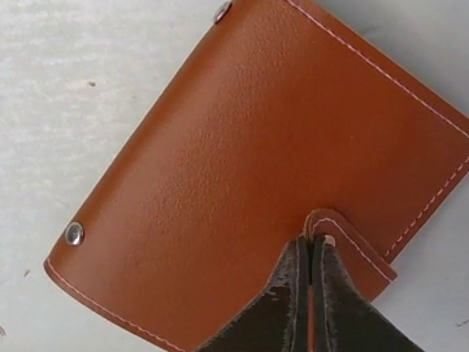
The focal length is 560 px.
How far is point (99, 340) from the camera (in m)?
0.19
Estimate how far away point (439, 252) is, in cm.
17.7
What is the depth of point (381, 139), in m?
0.15
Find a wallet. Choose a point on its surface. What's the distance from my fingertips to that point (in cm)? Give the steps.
Where the fingertips would meet: at (310, 253), depth ≈ 14.9 cm
Wallet: at (294, 140), depth ≈ 14.6 cm
Forward = object depth - fingertip depth = 14.6 - 14.9 = -0.3 cm
Right of the fingertips ≈ -0.4 cm
Down from the fingertips ≈ -3.0 cm
Total distance = sqrt(forward^2 + right^2 + down^2) = sqrt((-0.3)^2 + (-0.4)^2 + (-3.0)^2) = 3.0 cm
